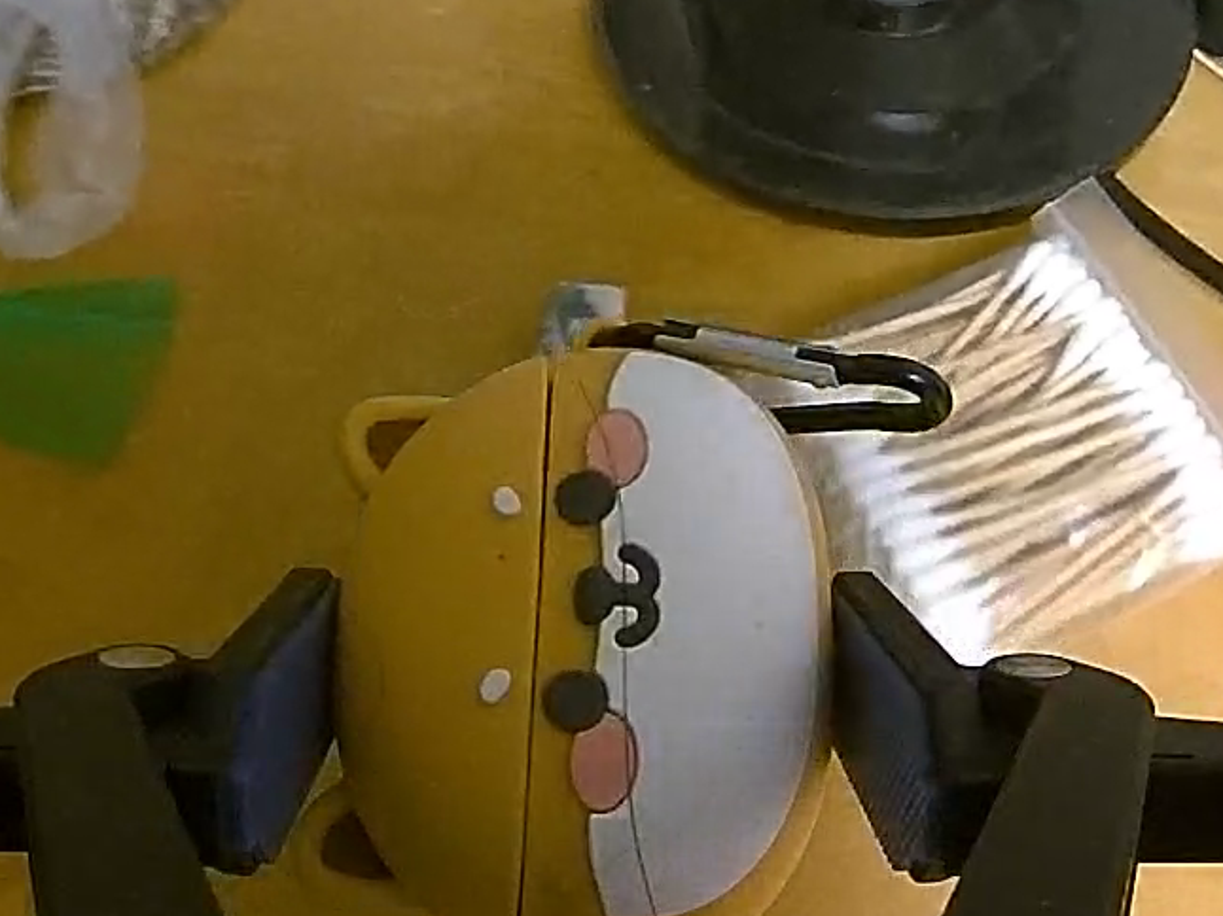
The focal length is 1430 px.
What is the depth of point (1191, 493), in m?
0.242
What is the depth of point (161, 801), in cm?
7.7
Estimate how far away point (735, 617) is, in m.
0.116
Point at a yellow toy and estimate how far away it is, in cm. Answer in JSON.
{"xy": [584, 619], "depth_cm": 11.3}
